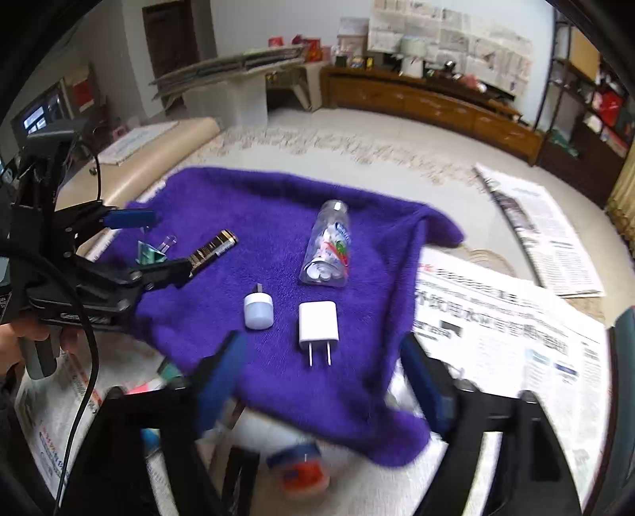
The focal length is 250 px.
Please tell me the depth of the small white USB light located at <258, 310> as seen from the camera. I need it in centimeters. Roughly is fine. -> 18 centimeters
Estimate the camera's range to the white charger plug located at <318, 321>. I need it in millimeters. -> 164 millimeters
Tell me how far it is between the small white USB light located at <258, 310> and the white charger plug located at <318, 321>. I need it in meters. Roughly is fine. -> 0.05 meters
